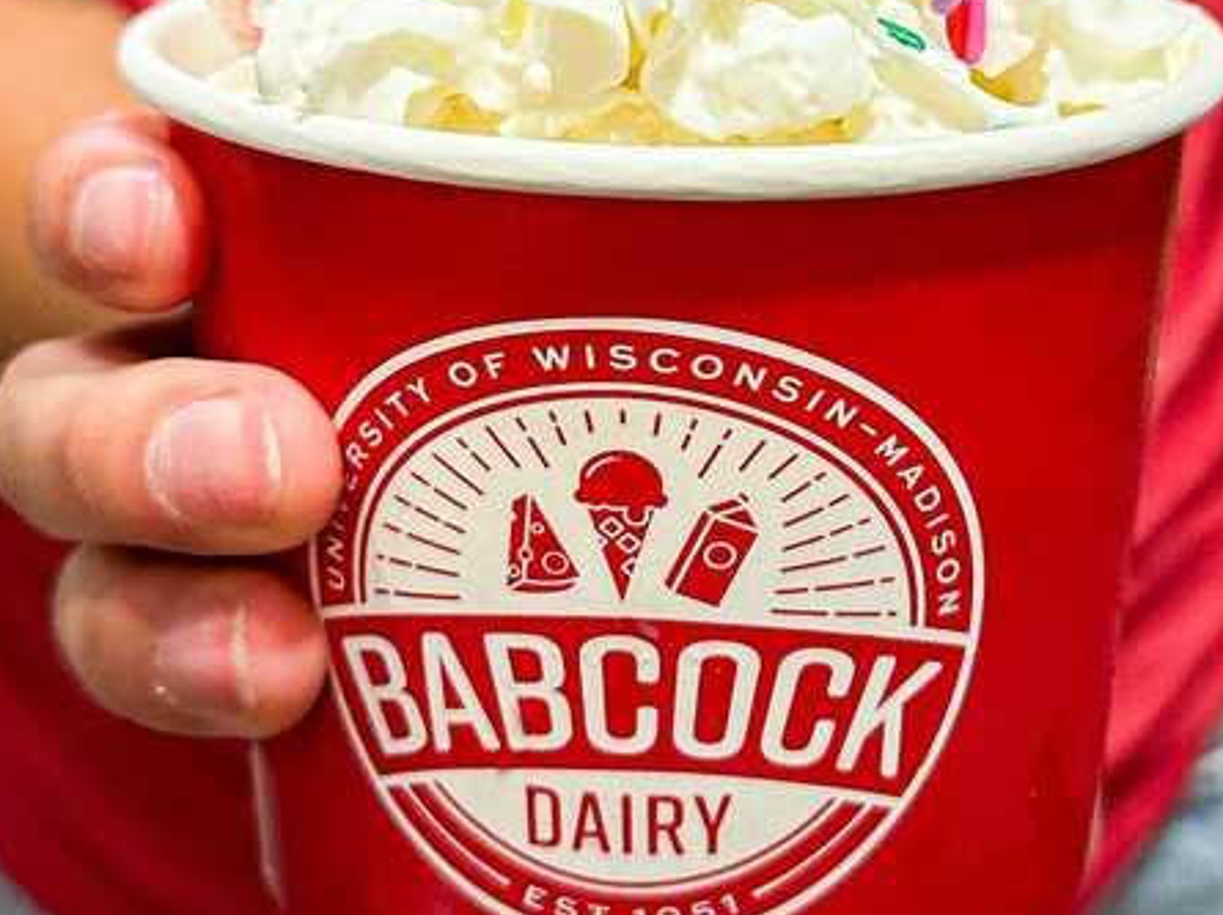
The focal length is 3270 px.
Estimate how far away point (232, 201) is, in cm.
28.4
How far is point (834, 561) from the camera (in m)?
0.277
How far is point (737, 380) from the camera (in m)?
0.272
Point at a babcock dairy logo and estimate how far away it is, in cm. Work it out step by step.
Position in the image: (644, 622)
Endpoints: (342, 501), (941, 737)
Size in the image = √((941 − 342)² + (737 − 501)²) = 644 px
Physical size ≈ 5.5 cm
Depth = focal length × physical size / size in the image = 3270 × 5.5 / 644 = 27.9 cm
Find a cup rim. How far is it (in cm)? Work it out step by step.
Position in the image: (644, 157)
Endpoints: (125, 75), (1213, 108)
Size in the image = √((1213 − 125)² + (108 − 75)²) = 1089 px
Physical size ≈ 8.9 cm
Depth = focal length × physical size / size in the image = 3270 × 8.9 / 1089 = 26.7 cm
